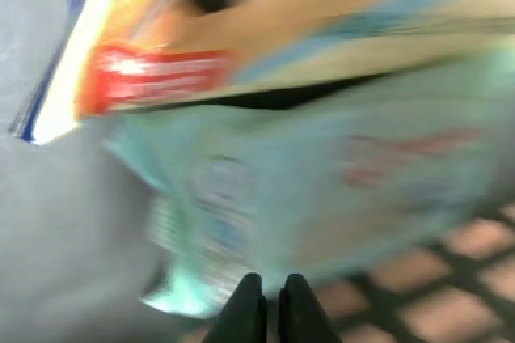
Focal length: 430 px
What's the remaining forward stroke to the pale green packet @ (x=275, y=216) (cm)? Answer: 3.3 cm
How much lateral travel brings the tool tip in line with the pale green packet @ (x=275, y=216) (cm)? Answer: 0.3 cm right
